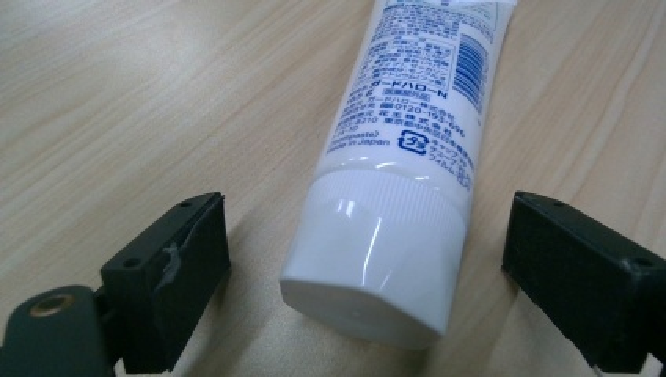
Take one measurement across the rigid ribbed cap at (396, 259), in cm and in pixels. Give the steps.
Actual size ≈ 3.4 cm
Edges: (296, 236), (456, 274)
Size in the image = √((456 − 296)² + (274 − 236)²) = 164 px
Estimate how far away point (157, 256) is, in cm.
6.2
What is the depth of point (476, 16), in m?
0.117
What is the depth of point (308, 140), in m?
0.128
